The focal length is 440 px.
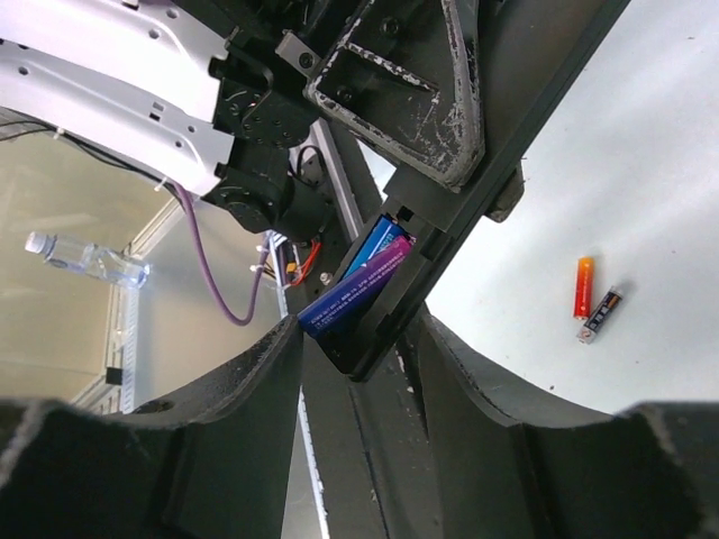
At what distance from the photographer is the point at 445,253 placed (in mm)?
131

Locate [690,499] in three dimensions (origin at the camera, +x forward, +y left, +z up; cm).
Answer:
(3.0, -2.3, -1.6)

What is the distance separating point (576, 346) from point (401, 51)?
232 mm

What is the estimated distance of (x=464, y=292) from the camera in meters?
0.37

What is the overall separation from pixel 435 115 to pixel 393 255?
0.148ft

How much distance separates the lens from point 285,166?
0.43 metres

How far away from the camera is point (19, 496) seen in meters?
0.03

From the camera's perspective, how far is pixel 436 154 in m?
0.13

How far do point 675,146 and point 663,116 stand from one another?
28mm

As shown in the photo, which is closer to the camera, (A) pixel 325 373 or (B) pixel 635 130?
(B) pixel 635 130

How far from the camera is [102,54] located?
253 millimetres

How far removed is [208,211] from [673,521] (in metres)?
0.77

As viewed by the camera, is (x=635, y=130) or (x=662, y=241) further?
(x=635, y=130)

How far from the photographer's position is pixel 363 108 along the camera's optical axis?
163 millimetres

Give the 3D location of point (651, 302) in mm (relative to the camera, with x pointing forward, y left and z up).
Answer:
(278, -183, -19)

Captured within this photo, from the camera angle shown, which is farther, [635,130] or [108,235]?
[108,235]

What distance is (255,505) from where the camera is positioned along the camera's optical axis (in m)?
0.08

